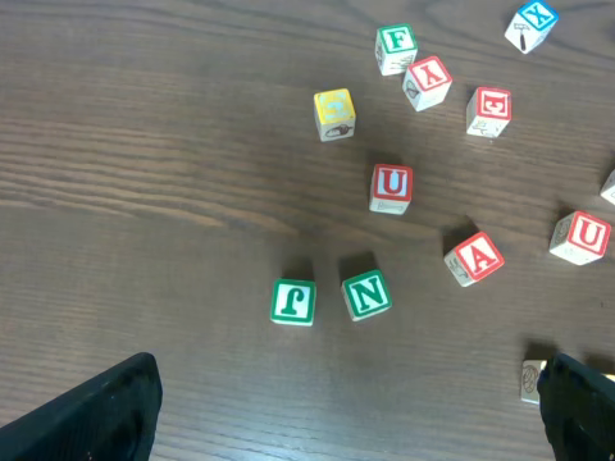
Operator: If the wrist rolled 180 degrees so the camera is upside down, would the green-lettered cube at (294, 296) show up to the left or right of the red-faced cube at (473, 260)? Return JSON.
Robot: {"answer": "right"}
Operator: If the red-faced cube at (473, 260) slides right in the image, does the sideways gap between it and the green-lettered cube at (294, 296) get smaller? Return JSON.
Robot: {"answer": "no"}
